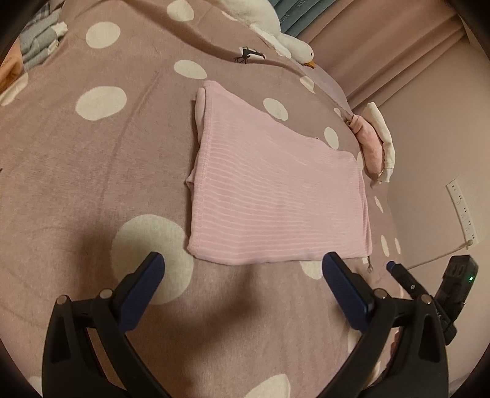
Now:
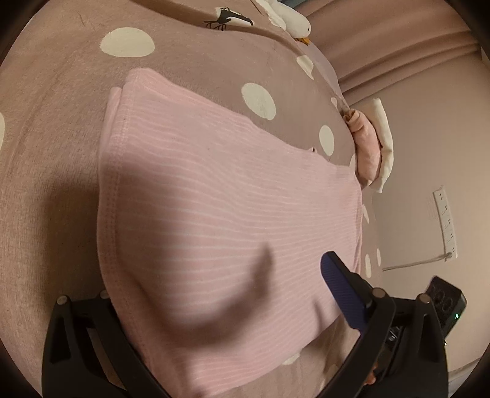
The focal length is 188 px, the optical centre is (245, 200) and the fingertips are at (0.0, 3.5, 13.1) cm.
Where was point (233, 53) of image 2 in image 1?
[254, 79]
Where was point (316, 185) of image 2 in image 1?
[320, 158]
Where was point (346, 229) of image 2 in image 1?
[351, 192]
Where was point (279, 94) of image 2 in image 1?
[289, 105]
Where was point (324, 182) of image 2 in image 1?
[327, 158]
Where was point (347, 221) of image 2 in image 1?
[351, 188]
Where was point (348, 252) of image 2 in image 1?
[356, 211]
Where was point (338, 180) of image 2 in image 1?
[340, 159]
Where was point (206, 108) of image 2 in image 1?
[247, 106]
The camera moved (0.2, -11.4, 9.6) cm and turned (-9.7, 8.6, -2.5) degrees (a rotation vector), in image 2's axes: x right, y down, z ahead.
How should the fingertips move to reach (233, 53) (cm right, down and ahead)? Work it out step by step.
Match in image 1: (254, 79)
Lens distortion: too large to triangulate
Estimated depth ≈ 21.7 cm
Right of the camera ≈ -1.9 cm
Down from the camera ≈ -22.1 cm
From the fingertips = (right, down, depth) - fingertips = (-1.9, -22.1, 21.7) - (0.0, 3.5, 13.1) = (-1.9, -25.6, 8.6) cm
If I closed now, would that point be between the fingertips? no
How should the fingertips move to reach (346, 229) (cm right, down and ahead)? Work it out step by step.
Match in image 1: (351, 192)
Lens distortion: large, but it has little effect on this depth
Corrected for the turn = (351, 192) rotated by (9.7, -8.6, 2.5) degrees = (319, 165)
Parallax in y = 165 - 229 = -64 px
Pixels from centre = 165 - 200 = -35 px
Depth = (focal length * move down - pixels from centre * move ahead) / parallax = (188 * (-11.4) - (-35) * 9.6) / (-64) = (-2143.2 - (-336)) / (-64) = -1807.2 / (-64) = 28.2 cm
Right of the camera ≈ 17.1 cm
Down from the camera ≈ 4.8 cm
From the fingertips = (right, down, depth) - fingertips = (17.1, 4.8, 28.2) - (0.0, 3.5, 13.1) = (17.1, 1.3, 15.1) cm
If I closed now, would that point be between the fingertips? no
